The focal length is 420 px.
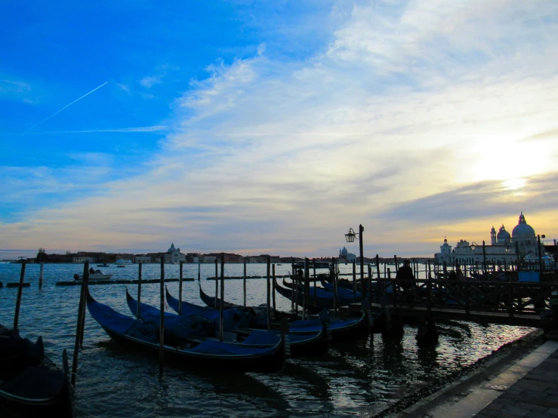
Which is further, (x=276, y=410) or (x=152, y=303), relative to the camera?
(x=152, y=303)

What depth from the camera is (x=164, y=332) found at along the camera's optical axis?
10.6 metres

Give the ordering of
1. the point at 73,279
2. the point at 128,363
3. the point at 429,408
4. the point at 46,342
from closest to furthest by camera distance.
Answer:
the point at 429,408 → the point at 128,363 → the point at 46,342 → the point at 73,279

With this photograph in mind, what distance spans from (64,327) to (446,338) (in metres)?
13.7

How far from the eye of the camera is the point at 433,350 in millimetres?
11375

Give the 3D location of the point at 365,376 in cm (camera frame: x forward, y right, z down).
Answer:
(911, 187, 362)

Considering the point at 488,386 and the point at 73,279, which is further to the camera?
the point at 73,279

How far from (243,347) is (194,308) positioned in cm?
724

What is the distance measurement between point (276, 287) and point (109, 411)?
1492cm

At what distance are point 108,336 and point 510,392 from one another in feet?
39.8

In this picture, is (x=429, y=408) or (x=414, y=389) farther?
(x=414, y=389)

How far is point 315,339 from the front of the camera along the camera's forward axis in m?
10.1

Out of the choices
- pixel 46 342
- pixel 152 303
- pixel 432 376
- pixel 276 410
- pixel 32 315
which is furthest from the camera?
pixel 152 303

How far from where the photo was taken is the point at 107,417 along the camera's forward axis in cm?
713

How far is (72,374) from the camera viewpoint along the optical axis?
7.55 m

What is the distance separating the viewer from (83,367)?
10266mm

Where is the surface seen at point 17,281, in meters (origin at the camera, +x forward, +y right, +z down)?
(52.47, -32.42, 8.95)

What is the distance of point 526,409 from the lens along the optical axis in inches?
183

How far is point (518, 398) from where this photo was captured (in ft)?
16.5

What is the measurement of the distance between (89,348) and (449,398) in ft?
34.6

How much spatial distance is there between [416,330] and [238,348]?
8.20 meters

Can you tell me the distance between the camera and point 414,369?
31.3 feet

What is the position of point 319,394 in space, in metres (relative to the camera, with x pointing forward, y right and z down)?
(7.91, 0.75, 3.48)
